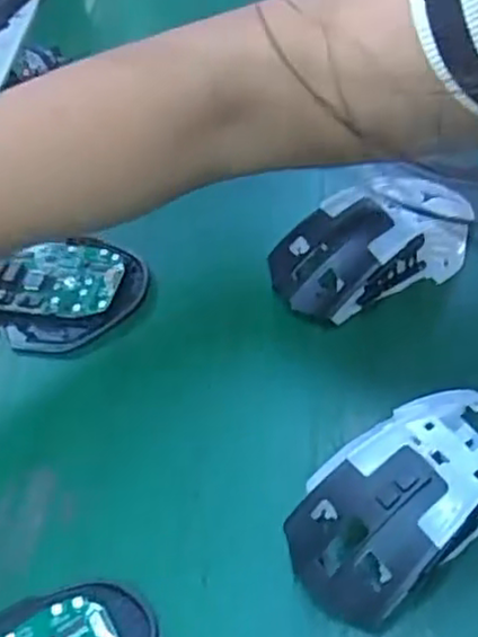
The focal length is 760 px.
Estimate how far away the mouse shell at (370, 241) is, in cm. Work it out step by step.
Endpoints: (272, 289), (472, 207)
Real size ≈ 11.3 cm
Size in pixels = √((472 − 272)² + (289 − 207)²) = 216 px
Distance = focal length × real size / size in pixels = 760 × 11.3 / 216 = 39.8 cm
